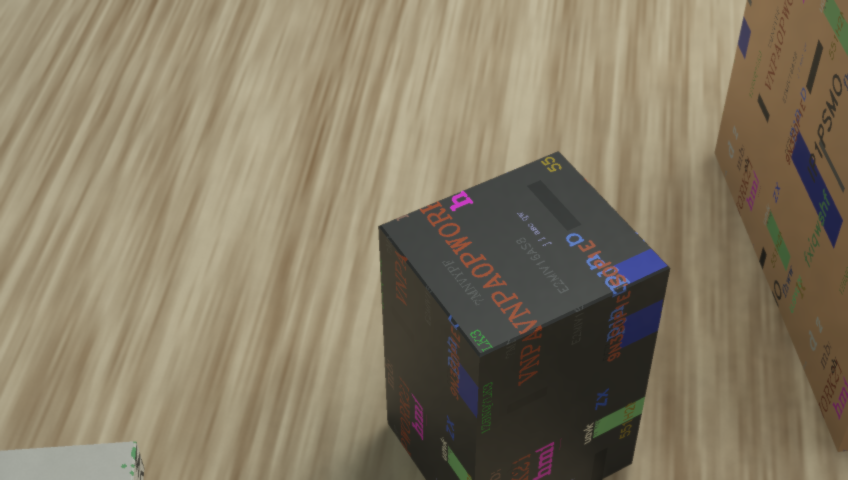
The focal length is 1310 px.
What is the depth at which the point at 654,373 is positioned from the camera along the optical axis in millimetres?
554

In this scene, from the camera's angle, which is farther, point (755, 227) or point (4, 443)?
point (755, 227)

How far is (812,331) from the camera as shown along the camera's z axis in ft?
1.77

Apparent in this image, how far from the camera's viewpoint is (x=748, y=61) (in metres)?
0.58

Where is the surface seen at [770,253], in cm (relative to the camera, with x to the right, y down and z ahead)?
(15.4, 0.6, 58.0)

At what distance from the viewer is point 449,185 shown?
633mm

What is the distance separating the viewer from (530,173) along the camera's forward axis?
1.533ft

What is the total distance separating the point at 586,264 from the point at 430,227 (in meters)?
0.06

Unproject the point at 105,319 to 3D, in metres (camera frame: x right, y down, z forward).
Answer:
(-0.141, 0.035, 0.577)

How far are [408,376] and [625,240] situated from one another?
9.9 centimetres

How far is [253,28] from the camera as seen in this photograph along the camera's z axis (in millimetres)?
718

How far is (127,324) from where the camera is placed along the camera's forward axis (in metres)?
0.57

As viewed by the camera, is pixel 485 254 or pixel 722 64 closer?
pixel 485 254

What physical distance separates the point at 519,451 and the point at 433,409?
35 mm

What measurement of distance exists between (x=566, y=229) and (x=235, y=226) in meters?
0.22

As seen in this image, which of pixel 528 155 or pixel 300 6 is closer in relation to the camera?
pixel 528 155

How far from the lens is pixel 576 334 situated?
43.3 cm
